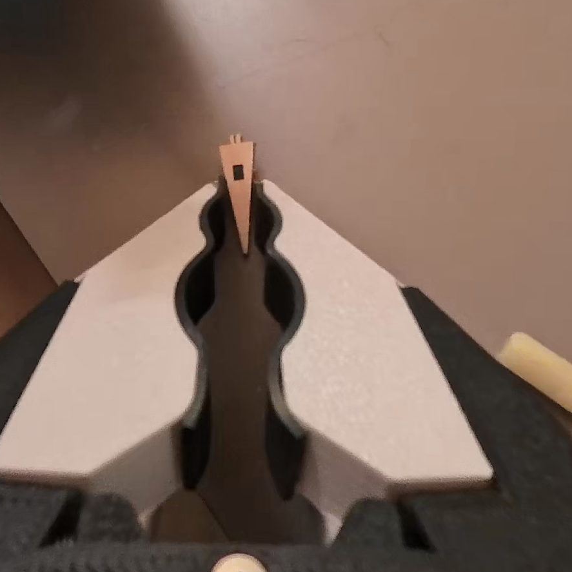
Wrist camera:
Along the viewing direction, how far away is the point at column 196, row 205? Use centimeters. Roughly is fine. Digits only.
12
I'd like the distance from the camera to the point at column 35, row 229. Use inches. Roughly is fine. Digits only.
6
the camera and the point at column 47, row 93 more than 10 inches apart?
No.
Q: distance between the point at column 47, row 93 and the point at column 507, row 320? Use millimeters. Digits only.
160
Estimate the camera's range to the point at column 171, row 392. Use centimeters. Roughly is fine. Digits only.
7
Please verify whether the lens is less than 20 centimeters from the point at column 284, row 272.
Yes.
